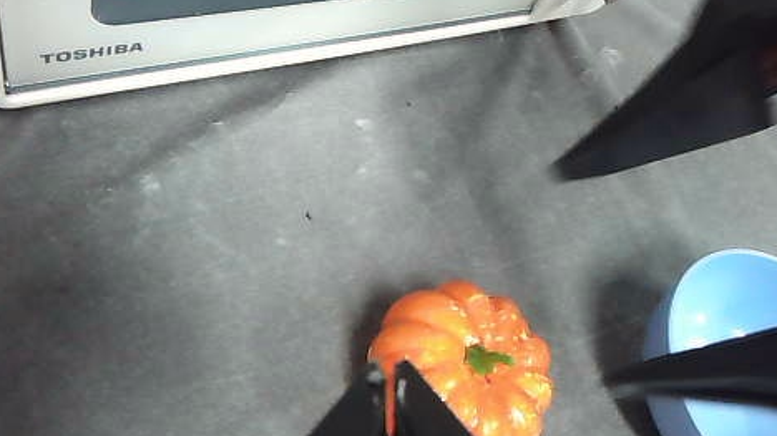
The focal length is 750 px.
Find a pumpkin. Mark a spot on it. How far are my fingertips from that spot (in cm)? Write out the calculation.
Where the fingertips would meet: pixel (397, 385), depth ≈ 12.3 cm
Pumpkin: pixel (469, 340), depth ≈ 32.8 cm
Ahead = object depth - fingertip depth = 32.8 - 12.3 = 20.5 cm
Right of the fingertips ≈ 3.3 cm
Down from the fingertips ≈ 3.0 cm
Straight-line distance = √(ahead² + right² + down²) = √(20.5² + 3.3² + 3.0²) = 21.0 cm
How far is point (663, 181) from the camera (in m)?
0.486
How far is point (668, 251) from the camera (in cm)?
46.1
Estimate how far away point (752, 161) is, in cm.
52.7
